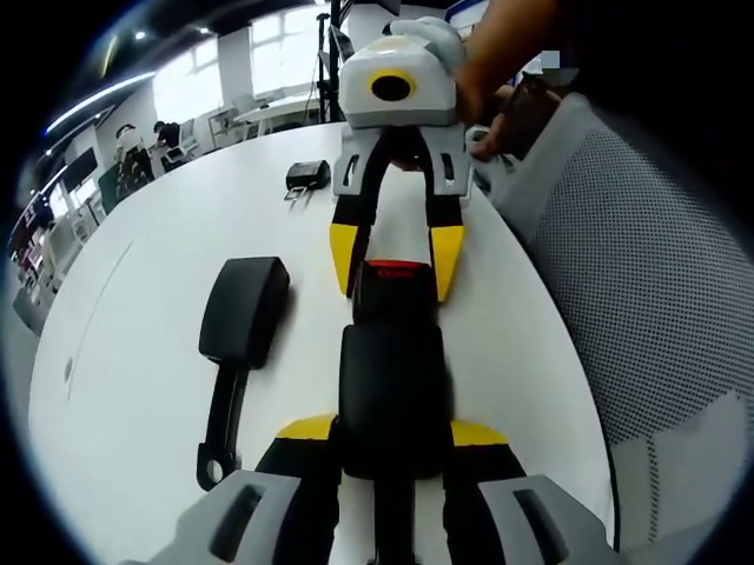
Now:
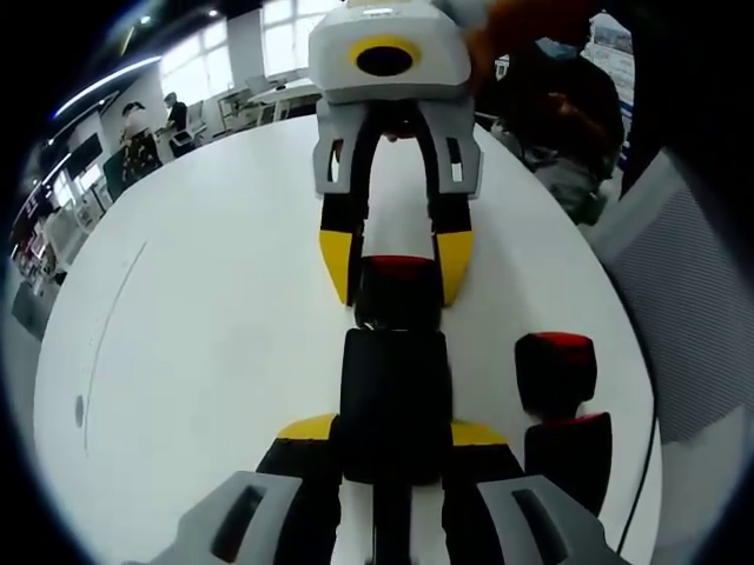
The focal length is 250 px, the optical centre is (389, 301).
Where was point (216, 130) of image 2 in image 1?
[206, 148]
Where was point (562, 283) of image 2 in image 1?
hidden
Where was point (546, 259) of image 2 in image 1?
hidden
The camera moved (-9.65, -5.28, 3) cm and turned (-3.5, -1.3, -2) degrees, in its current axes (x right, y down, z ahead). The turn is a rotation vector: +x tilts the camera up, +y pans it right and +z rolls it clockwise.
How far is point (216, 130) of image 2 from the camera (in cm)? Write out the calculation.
In image 1: (206, 148)
Lens distortion: too large to triangulate
Depth by eye ≈ 261.2 cm
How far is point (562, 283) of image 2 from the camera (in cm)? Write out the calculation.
In image 1: hidden, so can't triangulate
Depth by eye ≈ 17.9 cm
